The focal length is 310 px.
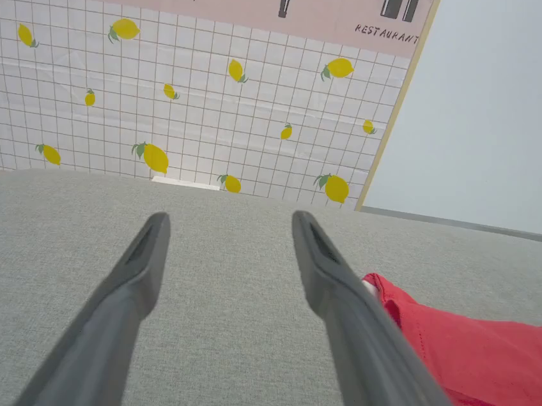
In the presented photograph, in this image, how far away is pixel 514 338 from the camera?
0.30 metres

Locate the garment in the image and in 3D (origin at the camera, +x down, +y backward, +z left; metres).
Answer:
(515, 365), at (0.122, -0.256, -0.182)

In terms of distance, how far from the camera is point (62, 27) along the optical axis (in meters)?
0.75

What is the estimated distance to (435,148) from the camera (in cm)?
122.8

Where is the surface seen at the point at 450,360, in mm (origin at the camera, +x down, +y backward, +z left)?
(114, -243, -128)

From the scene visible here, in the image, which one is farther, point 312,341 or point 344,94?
point 344,94

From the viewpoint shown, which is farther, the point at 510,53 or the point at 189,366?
the point at 510,53

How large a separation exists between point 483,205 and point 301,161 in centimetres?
83.7

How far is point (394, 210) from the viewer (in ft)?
4.34

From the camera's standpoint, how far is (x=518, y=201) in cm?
137.5

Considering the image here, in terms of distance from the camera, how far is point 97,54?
796mm

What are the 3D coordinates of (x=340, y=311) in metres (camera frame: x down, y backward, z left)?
(0.026, -0.078, -0.016)

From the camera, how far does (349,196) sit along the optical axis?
1083 mm

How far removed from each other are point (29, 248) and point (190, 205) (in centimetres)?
19.9

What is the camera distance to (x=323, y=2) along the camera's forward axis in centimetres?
82.1

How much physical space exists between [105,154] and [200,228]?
0.75 meters

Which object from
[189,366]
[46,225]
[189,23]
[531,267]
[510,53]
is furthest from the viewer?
[510,53]

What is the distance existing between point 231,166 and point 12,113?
709 mm
